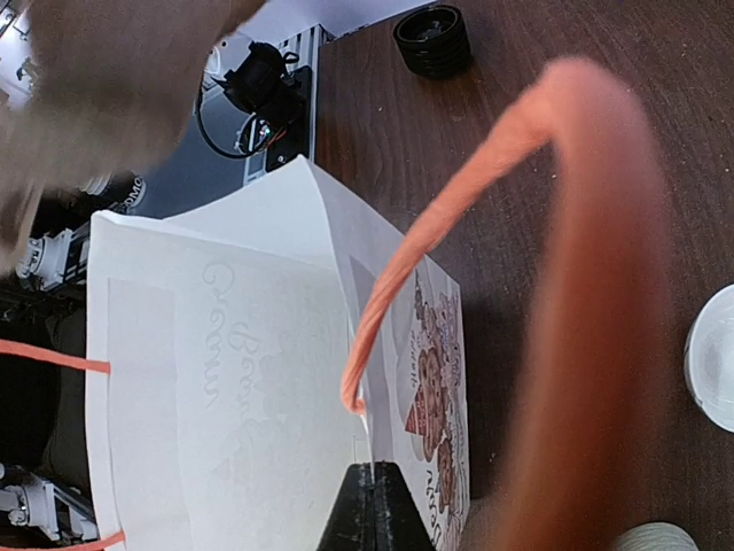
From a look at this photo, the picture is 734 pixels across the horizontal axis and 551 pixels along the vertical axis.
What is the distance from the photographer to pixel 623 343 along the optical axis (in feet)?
0.969

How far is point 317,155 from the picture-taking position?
0.512m

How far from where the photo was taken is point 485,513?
0.999 ft

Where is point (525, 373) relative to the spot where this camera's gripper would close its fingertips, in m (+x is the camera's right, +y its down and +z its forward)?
(0.138, 0.037, 0.237)

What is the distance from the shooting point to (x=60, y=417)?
2.196 ft

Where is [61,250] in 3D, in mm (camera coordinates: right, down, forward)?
(-809, -57, 787)

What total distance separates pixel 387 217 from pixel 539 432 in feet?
0.906

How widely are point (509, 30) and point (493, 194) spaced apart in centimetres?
25.7

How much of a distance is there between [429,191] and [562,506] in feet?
1.149

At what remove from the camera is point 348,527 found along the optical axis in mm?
63

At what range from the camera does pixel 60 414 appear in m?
0.672

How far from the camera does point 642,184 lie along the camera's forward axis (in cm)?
31.9

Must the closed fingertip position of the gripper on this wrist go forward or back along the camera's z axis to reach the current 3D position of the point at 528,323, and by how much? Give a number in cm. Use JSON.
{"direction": "forward", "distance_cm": 24.8}

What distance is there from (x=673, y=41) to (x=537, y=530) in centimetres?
57.8

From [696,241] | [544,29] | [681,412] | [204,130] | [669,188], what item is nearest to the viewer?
[681,412]

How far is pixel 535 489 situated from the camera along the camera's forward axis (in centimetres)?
29.3

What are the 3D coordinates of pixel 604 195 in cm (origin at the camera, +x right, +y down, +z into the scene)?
(23.1, -7.6, 33.5)

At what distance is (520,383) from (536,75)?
0.354 metres

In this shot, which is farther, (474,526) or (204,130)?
(204,130)

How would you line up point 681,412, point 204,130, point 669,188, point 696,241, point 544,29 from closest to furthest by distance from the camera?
point 681,412, point 696,241, point 669,188, point 544,29, point 204,130

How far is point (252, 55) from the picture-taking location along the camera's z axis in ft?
1.393

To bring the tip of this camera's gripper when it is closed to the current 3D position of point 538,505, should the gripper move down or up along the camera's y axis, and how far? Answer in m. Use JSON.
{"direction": "down", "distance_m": 0.156}

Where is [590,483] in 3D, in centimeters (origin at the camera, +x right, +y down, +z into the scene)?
(19.3, 18.7, 27.3)

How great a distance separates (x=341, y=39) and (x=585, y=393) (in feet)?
2.024

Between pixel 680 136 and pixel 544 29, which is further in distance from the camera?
pixel 544 29

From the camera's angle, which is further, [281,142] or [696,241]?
[281,142]

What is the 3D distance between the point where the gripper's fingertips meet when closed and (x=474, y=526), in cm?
29.6
